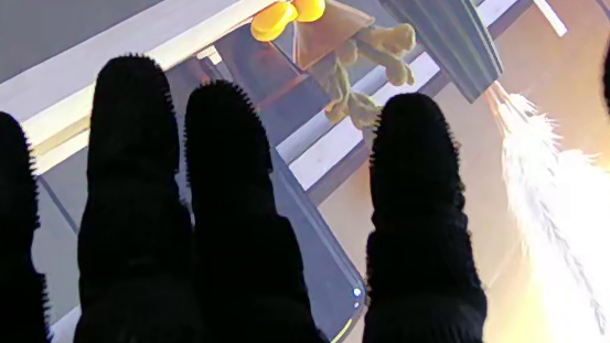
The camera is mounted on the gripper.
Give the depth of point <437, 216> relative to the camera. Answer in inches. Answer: 5.0 inches
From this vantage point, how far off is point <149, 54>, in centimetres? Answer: 46.6 centimetres
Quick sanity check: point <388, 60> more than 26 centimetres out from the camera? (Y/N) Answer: Y
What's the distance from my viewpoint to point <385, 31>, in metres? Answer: 0.619 metres
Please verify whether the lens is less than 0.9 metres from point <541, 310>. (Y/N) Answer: Y
